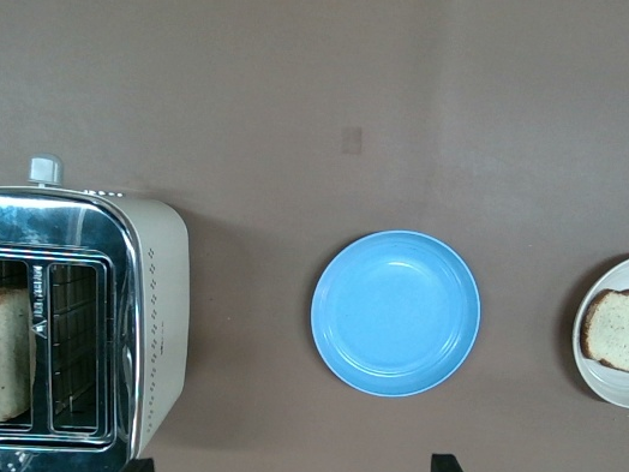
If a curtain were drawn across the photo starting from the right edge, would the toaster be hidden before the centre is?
no

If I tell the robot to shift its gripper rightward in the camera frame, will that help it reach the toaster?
no

